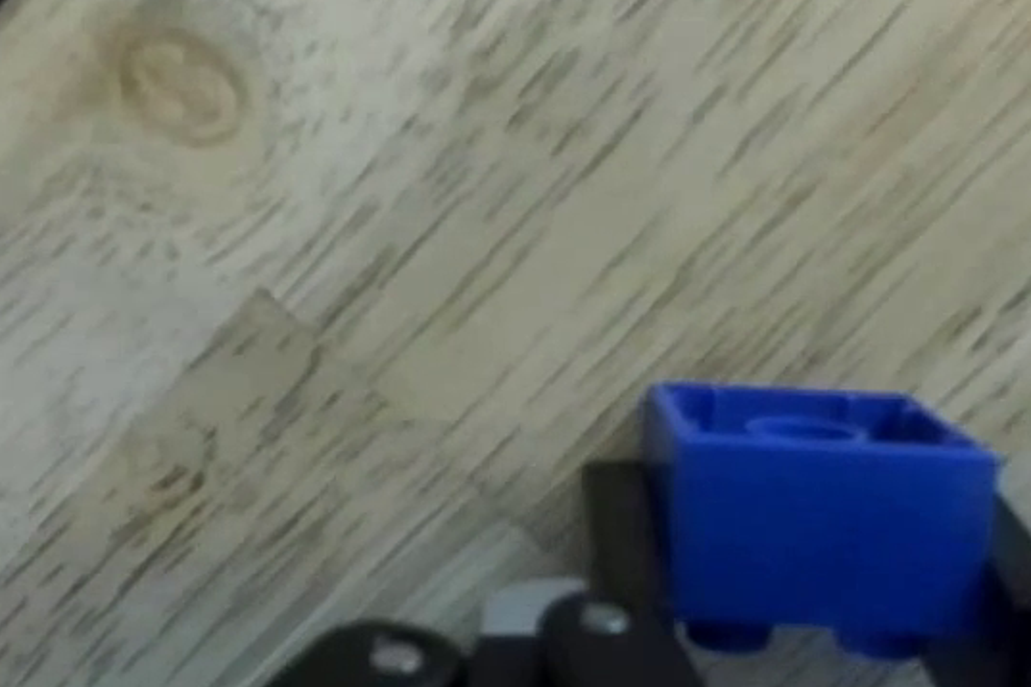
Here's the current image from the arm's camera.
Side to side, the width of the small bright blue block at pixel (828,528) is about 1.3 in.
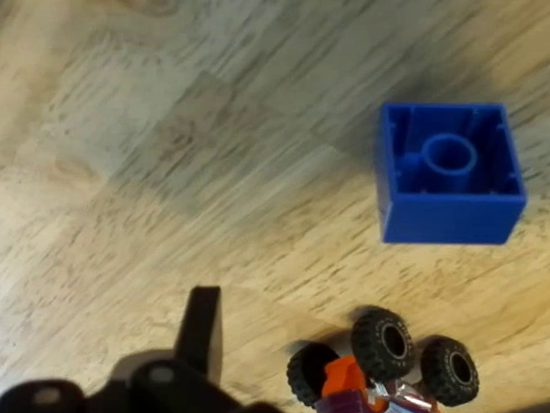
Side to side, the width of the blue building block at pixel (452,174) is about 1.3 in.
